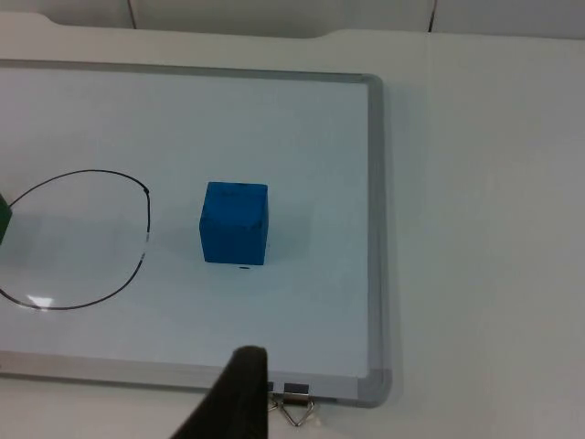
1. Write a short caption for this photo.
A robot's gripper hovers near a small whiteboard with a blue cube and a hand-drawn loop on it.
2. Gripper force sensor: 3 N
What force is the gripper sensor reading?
The gripper force sensor reads 3 N.
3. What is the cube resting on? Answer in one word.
Whiteboard
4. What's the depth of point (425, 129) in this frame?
Estimated at 580 millimetres.
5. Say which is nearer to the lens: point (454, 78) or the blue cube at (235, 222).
The blue cube at (235, 222) is the nearer one.
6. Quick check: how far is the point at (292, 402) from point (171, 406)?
Just about 86 millimetres.
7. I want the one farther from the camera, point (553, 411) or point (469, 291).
Farther: point (469, 291)
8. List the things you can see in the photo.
There is a whiteboard with a grey frame, a blue cube, part of a green object, a black drawn loop, a metal fitting on the board's edge, a white surface and a dark gripper finger.
